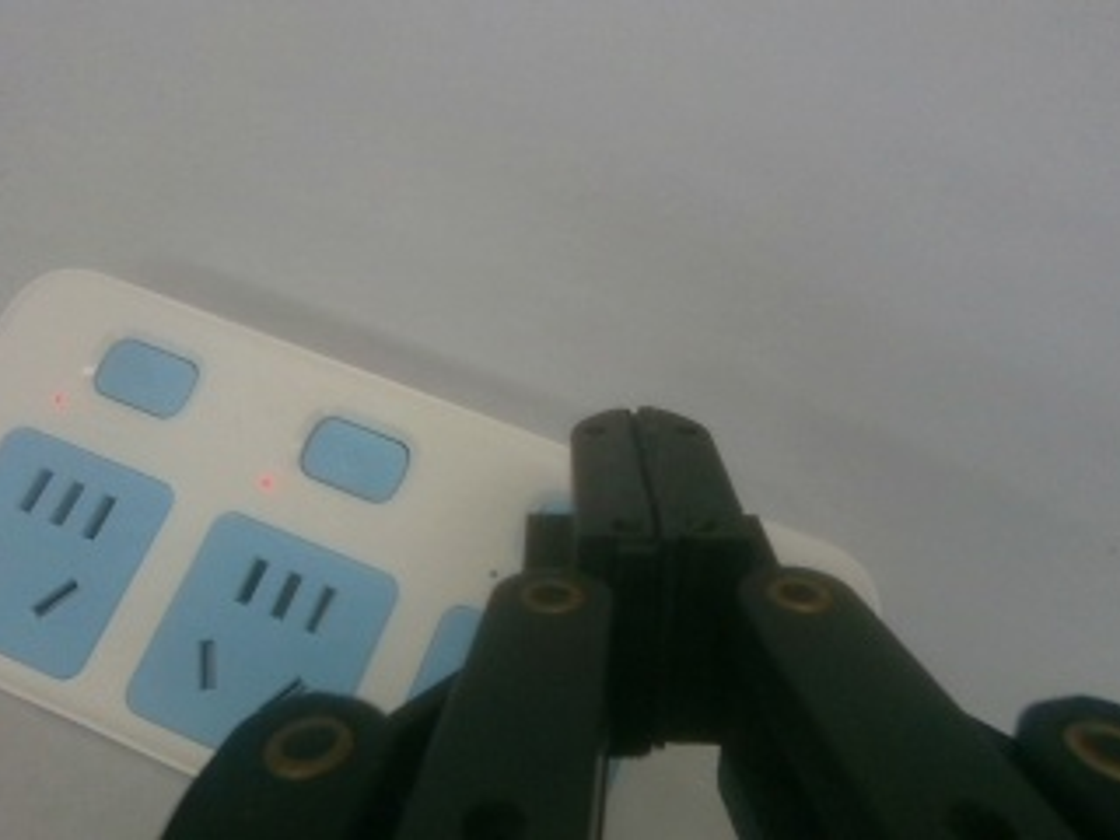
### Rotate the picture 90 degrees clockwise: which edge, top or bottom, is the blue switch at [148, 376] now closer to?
top

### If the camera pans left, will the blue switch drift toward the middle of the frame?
yes

